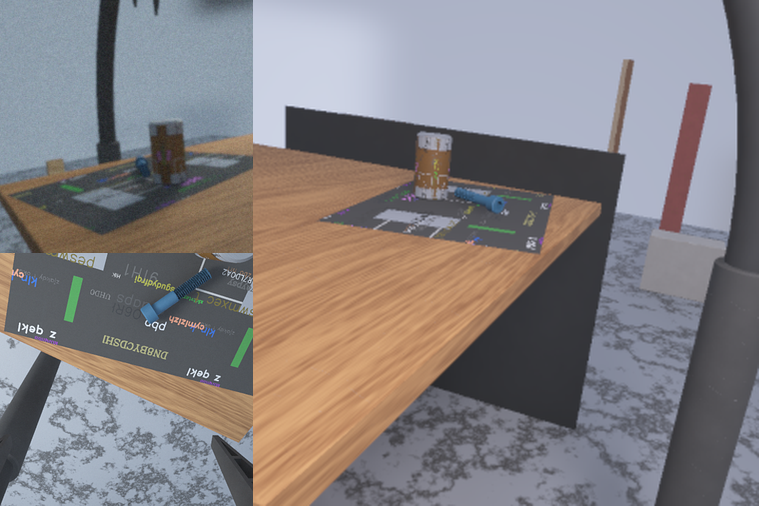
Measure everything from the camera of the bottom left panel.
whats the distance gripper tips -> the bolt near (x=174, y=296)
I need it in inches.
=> 14.6 inches.
